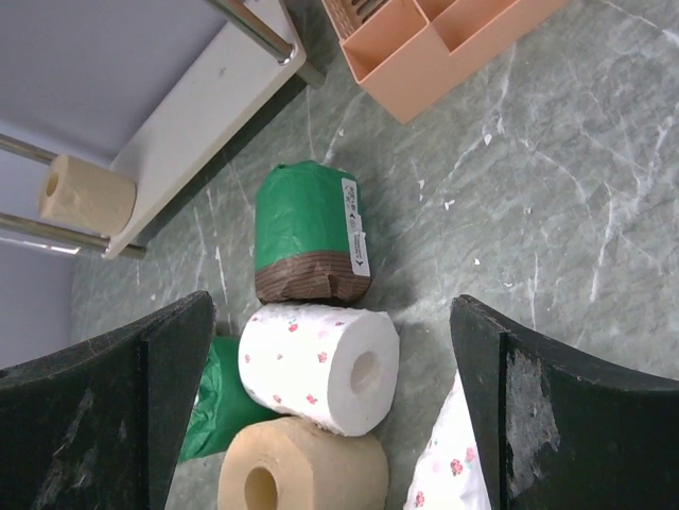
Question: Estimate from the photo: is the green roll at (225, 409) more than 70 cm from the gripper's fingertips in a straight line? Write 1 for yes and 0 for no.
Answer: 0

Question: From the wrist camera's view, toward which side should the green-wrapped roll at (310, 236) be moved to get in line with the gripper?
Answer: right

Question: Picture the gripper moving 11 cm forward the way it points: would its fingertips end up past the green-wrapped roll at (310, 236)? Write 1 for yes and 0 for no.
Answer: 0

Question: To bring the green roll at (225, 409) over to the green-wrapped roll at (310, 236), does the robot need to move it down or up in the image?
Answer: up

